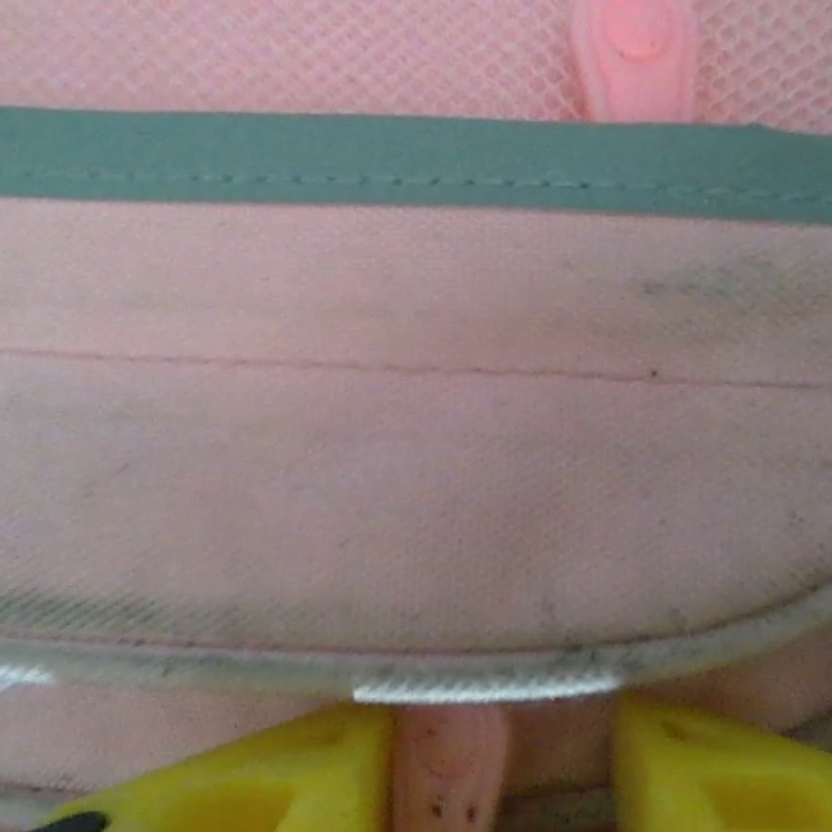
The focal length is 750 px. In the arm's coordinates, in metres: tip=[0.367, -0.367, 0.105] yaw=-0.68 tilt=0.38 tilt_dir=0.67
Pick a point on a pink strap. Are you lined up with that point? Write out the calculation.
Pink strap: pixel (450, 749)
Where the gripper would land: (504, 731)
Gap right in the image ≈ -0.008 m
Gap up in the image ≈ 0.007 m, after correcting for the viewing angle (in raw pixels, the point is below the landing spot)
Image right, in the arm's axes = (cos(yaw), sin(yaw)) = (cos(-0.68), sin(-0.68)) = (0.778, -0.629)
Image up, in the arm's axes = (-sin(yaw), cos(yaw)) = (0.629, 0.778)
Move = gap right × image right + gap up × image up = -0.008 × (0.778, -0.629) + 0.007 × (0.629, 0.778) = (-0.002, 0.010) m
Target = tip + move = (0.367, -0.367) + (-0.002, 0.010) = (0.365, -0.357) m
Length of the move = √((-0.002)² + 0.010²) = 0.010 m
Lined up (within 0.02 m)? 0.010 < 0.02, so yes
